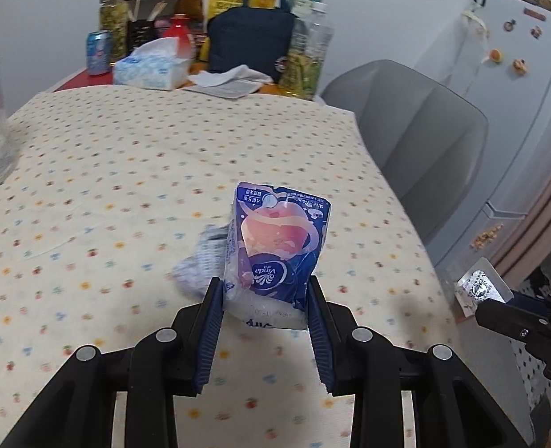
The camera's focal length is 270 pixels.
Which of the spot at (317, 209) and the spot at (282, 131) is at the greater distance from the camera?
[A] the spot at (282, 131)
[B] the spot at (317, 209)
[A]
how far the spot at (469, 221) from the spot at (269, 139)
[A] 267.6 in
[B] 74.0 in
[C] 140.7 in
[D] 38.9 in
[D]
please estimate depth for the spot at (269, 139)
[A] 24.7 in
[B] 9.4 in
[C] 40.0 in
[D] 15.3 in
[D]
